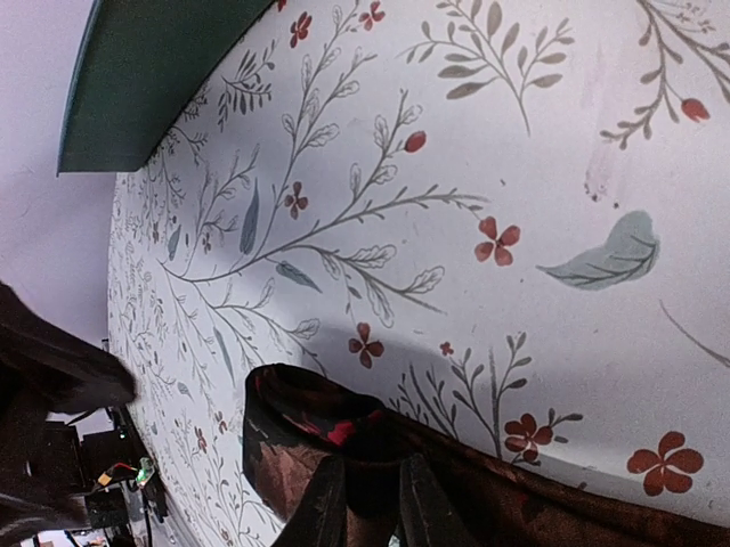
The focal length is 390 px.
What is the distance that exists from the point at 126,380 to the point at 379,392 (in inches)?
2.99

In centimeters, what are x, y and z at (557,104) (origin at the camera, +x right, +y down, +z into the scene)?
(4.5, -3.9, 7.9)

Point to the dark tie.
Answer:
(308, 439)

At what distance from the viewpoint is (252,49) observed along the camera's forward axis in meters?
0.176

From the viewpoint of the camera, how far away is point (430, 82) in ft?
0.340

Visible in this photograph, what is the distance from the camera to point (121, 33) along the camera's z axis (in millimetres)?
144

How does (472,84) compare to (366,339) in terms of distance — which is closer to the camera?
(472,84)

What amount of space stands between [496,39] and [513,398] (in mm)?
94

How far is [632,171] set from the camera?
0.224 ft

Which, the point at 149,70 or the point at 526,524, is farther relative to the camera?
the point at 149,70

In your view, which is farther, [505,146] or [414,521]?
[505,146]

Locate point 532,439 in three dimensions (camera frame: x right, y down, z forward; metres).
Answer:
(0.041, 0.042, 0.085)

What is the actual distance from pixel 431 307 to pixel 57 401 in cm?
13.7

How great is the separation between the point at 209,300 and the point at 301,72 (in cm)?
13.0

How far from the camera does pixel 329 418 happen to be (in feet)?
0.314

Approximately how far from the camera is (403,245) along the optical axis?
0.112m

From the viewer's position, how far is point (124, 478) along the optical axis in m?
0.357

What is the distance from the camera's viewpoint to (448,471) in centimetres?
9.3
